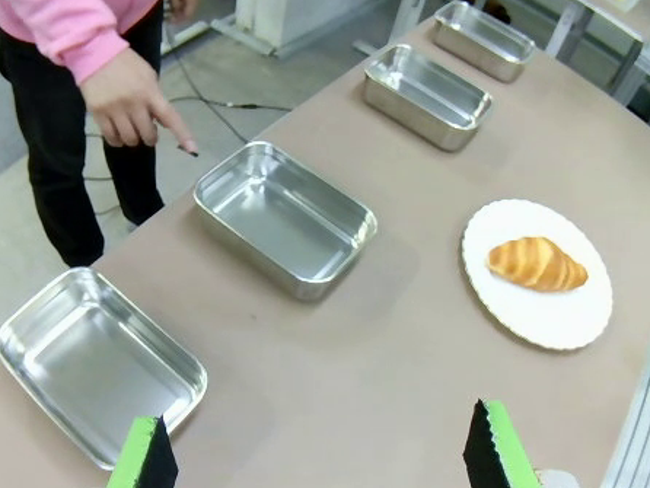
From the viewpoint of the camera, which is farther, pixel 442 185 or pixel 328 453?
pixel 442 185

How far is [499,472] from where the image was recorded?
0.355ft

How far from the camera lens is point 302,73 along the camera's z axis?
226.6 centimetres

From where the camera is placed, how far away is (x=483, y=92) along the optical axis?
785 millimetres

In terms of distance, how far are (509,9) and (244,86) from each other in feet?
6.507

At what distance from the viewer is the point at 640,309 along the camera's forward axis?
2.177ft

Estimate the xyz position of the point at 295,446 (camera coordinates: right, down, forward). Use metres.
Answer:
(-0.026, 0.190, 0.472)

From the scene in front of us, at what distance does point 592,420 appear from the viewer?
54.5 centimetres

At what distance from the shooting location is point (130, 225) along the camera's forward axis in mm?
1650

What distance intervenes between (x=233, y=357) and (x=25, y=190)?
154.7 centimetres

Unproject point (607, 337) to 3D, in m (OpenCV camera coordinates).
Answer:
(0.373, 0.115, 0.621)

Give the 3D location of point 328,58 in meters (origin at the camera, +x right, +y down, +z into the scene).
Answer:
(0.027, -0.861, 2.362)

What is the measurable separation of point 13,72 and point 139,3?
26.4 centimetres

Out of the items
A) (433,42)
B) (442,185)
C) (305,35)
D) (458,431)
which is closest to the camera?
(458,431)

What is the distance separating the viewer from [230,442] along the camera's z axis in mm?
462

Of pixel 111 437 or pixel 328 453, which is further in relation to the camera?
pixel 328 453

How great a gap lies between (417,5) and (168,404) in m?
1.387

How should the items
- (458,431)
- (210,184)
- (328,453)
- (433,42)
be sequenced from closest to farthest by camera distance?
(328,453)
(458,431)
(210,184)
(433,42)

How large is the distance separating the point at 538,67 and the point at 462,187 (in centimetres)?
45.4

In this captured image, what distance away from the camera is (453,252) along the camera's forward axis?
0.649m

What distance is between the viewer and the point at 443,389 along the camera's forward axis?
21.09 inches

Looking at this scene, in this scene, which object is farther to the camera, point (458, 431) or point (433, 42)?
point (433, 42)

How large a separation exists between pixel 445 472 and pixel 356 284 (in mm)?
228
